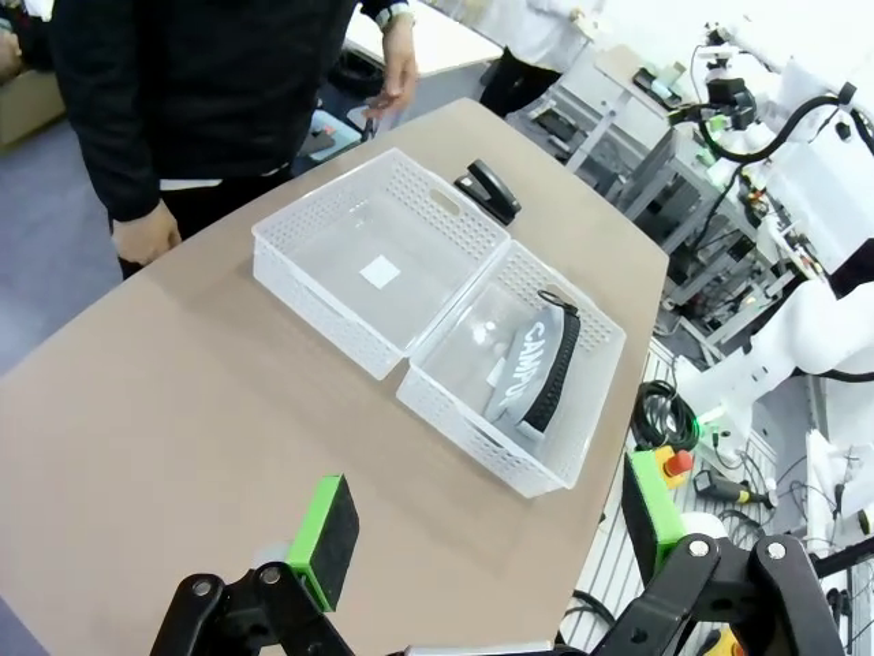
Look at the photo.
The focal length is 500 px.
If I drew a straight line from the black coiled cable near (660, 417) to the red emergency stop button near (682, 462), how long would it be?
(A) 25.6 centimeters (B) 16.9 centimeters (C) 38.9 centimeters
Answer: B
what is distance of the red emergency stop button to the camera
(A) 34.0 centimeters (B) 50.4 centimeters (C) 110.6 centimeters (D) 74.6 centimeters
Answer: D
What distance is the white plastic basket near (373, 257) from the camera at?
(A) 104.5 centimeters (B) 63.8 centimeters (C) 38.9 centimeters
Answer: B
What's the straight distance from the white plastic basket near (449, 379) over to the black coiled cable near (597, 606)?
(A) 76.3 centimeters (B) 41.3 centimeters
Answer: B
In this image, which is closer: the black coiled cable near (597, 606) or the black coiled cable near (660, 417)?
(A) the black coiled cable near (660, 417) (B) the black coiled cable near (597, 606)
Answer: B
